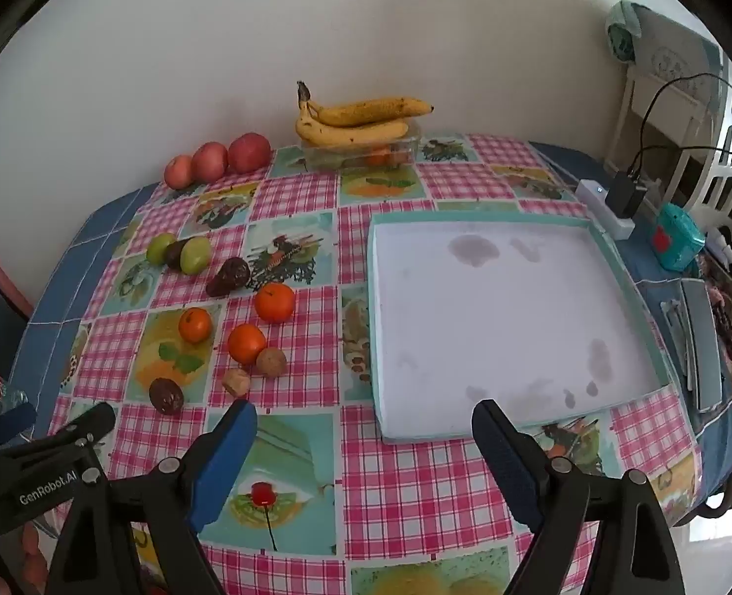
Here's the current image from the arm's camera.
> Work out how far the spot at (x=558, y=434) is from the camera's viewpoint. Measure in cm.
19.5 cm.
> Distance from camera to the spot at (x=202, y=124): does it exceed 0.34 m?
Yes.
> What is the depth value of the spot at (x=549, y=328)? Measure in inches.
10.0 in.
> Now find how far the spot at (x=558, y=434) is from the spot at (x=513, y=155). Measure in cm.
48.0 cm.
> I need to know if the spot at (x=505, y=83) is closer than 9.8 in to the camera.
No.
